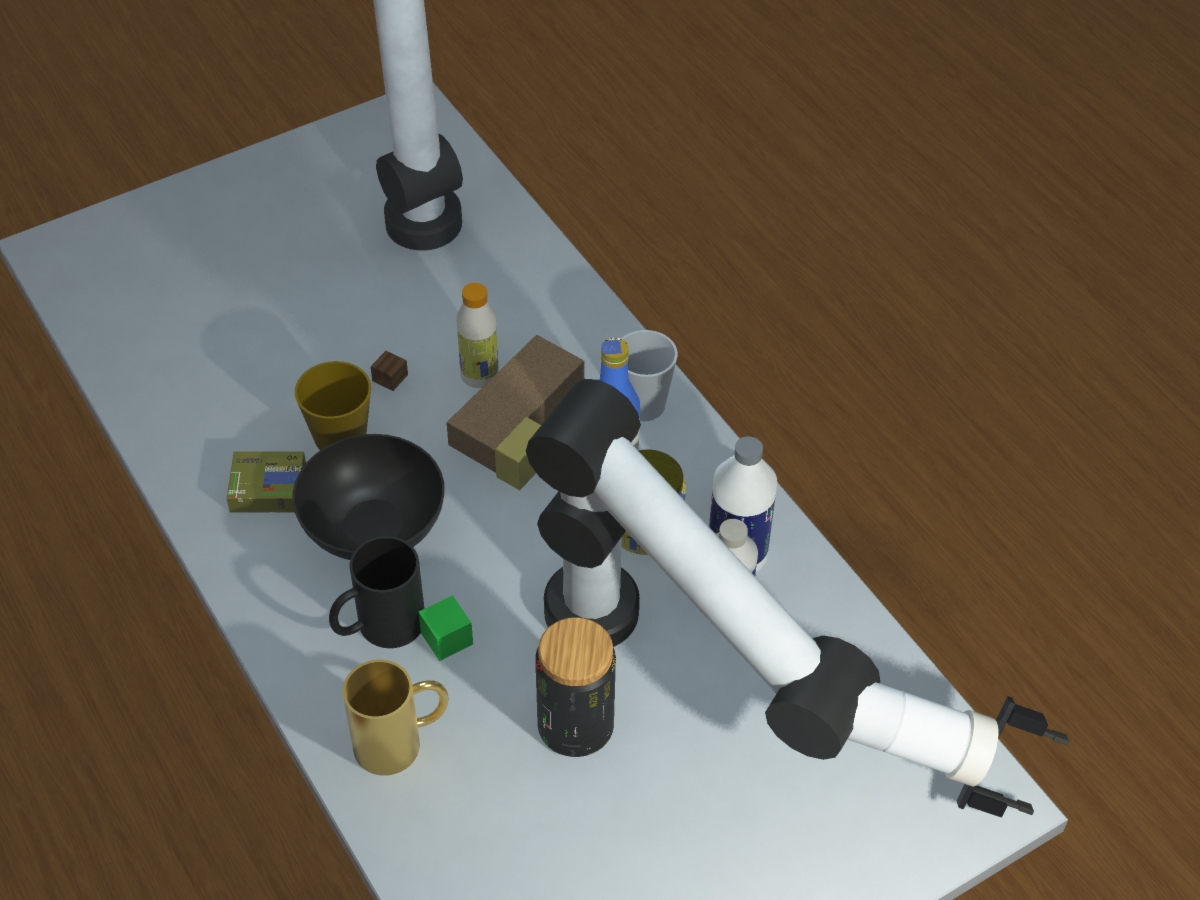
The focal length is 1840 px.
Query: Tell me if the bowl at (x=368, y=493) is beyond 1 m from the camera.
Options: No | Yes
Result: Yes
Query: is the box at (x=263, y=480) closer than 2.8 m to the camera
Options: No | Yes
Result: Yes
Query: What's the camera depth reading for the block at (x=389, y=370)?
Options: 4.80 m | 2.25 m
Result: 2.25 m
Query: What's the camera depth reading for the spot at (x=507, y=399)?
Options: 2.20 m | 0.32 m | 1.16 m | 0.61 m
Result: 2.20 m
